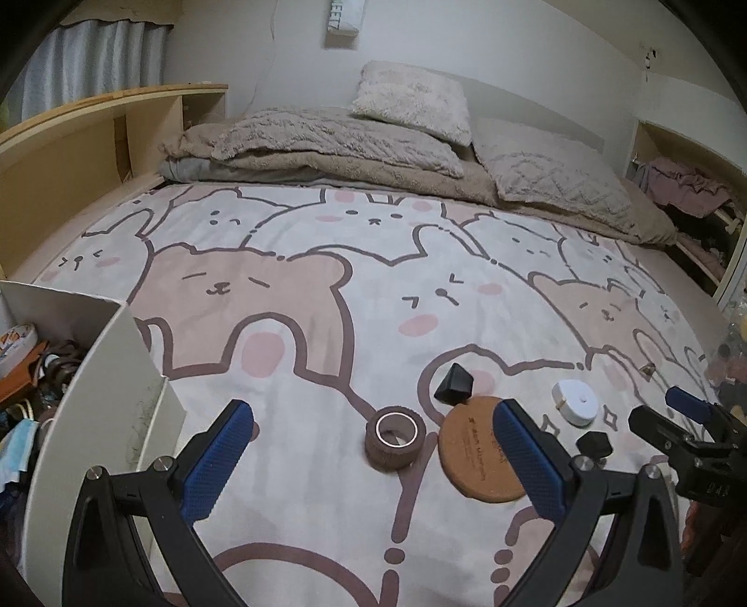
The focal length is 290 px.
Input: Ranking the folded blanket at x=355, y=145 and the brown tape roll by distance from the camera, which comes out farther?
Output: folded blanket
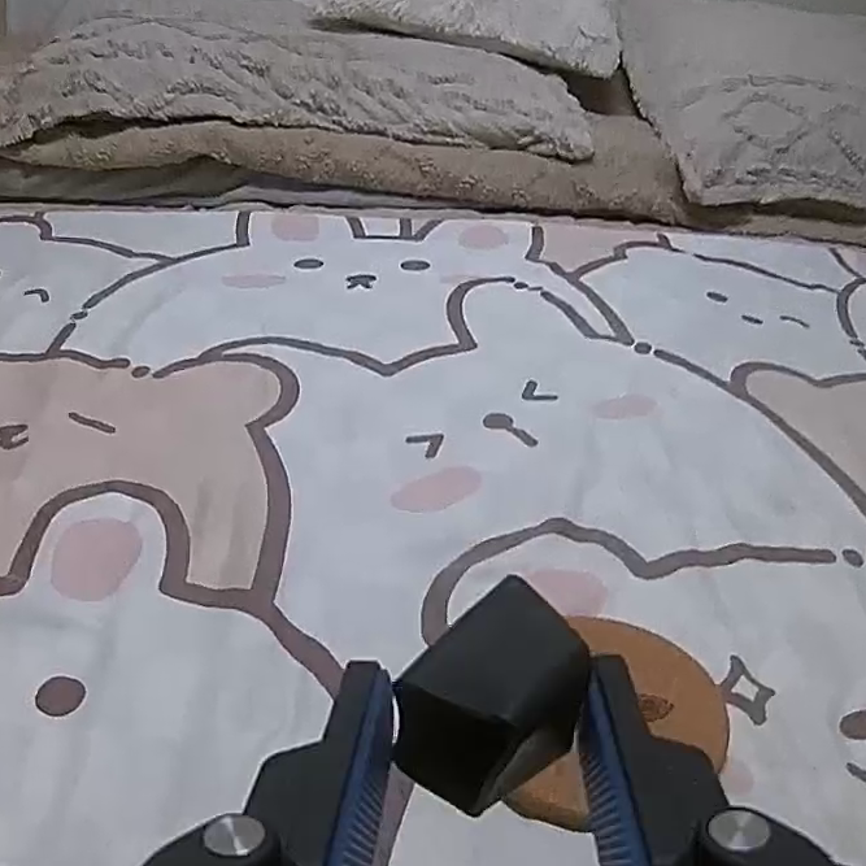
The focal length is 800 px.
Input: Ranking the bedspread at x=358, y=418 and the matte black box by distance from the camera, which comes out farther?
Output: bedspread
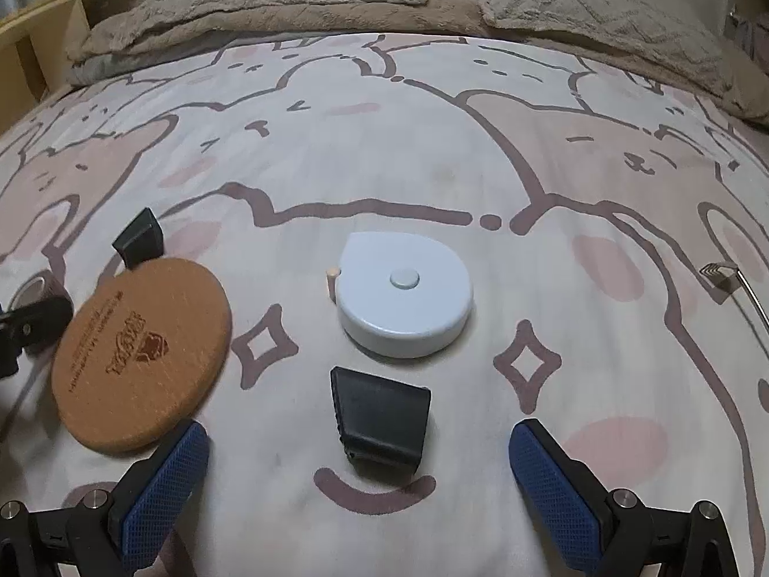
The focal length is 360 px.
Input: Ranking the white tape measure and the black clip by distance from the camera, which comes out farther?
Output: white tape measure
